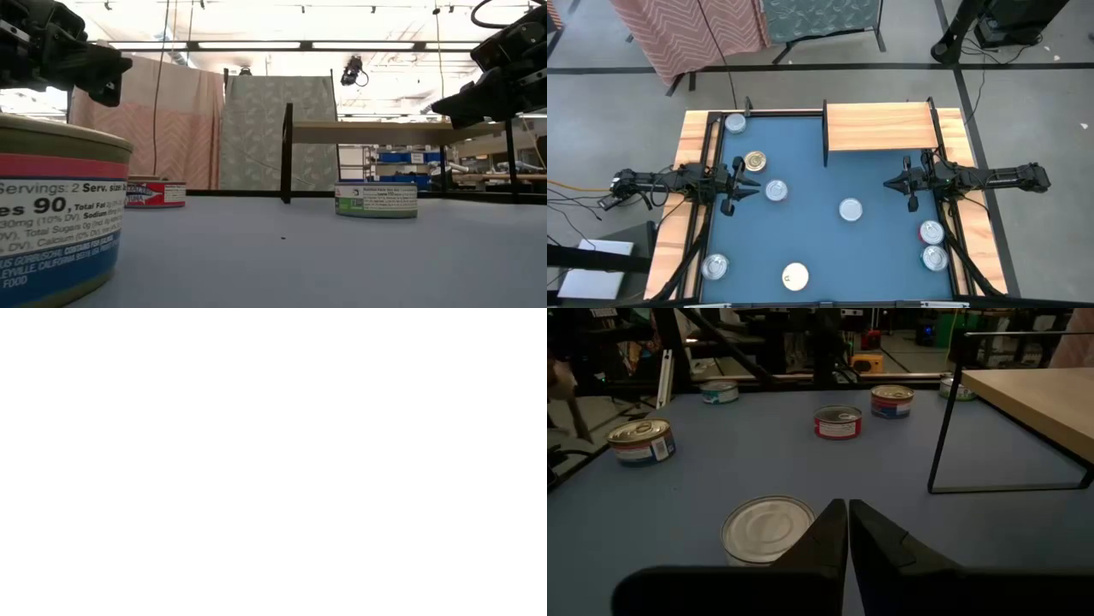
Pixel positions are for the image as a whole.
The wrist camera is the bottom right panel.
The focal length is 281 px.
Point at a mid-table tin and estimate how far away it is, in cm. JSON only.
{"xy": [769, 529], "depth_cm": 24.4}
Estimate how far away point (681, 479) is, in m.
0.38
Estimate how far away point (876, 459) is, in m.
0.41
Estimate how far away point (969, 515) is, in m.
0.31
